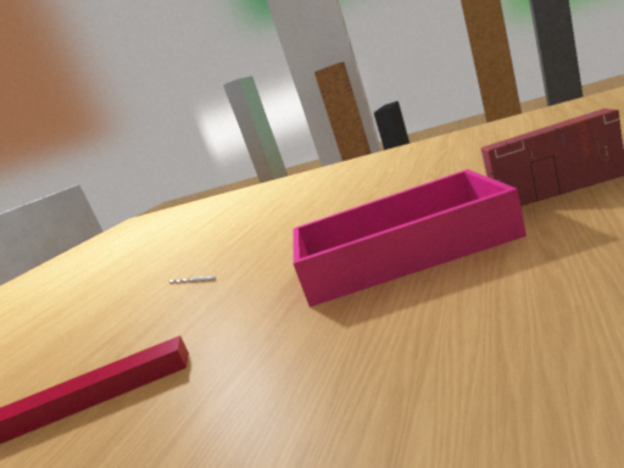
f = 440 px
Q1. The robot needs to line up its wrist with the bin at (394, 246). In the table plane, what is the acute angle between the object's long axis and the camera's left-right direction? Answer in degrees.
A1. ~2 degrees

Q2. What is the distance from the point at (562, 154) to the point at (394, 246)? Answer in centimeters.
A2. ~13.3 centimeters

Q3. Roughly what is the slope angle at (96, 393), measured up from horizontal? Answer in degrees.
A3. ~90 degrees

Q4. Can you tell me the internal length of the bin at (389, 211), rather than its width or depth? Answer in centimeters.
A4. ~12.4 centimeters

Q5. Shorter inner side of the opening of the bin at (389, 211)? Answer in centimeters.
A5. ~6.5 centimeters

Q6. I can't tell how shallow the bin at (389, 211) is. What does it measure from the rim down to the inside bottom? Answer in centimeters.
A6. ~2.5 centimeters

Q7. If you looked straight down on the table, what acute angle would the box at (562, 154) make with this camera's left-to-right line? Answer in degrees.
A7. ~3 degrees

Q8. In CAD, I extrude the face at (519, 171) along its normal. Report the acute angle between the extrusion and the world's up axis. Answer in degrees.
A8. ~90 degrees

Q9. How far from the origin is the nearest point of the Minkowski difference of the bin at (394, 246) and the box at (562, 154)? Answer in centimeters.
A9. ~0.7 centimeters

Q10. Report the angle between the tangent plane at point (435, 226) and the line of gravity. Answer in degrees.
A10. ~0 degrees

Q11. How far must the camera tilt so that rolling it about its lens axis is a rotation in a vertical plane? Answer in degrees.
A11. ~17 degrees

